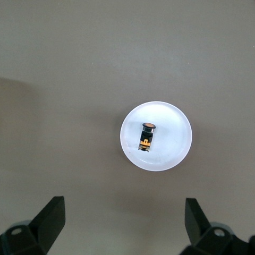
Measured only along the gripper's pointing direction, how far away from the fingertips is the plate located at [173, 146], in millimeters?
382
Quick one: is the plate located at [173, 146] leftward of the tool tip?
No.
